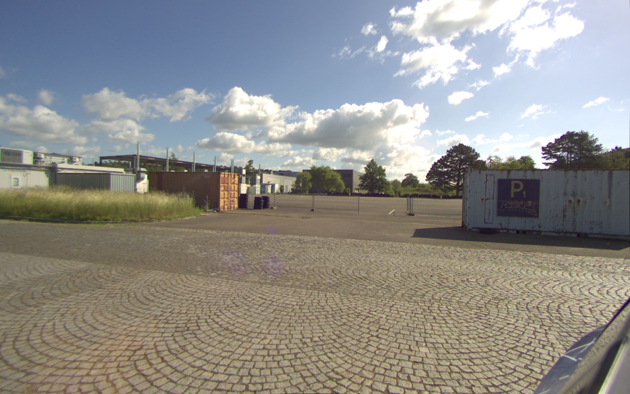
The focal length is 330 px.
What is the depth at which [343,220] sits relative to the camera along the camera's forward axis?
1672 cm

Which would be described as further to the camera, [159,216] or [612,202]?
[159,216]

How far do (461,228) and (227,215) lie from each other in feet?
39.4

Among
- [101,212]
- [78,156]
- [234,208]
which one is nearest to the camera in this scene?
[101,212]

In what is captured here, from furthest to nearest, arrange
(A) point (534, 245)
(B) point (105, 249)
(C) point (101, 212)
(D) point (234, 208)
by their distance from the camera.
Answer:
(D) point (234, 208), (C) point (101, 212), (A) point (534, 245), (B) point (105, 249)

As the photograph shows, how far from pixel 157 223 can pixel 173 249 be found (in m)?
7.11

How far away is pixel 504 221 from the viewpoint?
1337cm

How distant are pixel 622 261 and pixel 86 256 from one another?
41.2 feet

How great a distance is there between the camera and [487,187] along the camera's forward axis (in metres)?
13.6

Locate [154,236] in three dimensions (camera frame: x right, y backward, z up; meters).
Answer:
(-5.01, -10.41, -1.32)

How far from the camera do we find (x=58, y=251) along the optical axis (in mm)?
7546

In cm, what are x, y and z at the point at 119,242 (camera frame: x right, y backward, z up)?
(-528, -899, -130)

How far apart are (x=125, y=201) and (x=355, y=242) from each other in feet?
41.2

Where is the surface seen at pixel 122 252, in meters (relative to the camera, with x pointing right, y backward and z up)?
(-4.35, -7.50, -1.32)

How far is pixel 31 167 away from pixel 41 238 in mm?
41110

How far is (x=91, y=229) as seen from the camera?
39.7ft

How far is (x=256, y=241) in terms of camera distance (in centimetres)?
981

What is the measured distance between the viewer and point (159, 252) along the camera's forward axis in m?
7.57

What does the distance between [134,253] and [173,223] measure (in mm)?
7544

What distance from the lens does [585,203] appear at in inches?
490

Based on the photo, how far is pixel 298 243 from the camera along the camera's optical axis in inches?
377

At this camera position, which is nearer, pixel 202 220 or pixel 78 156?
pixel 202 220

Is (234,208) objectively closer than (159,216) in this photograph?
No
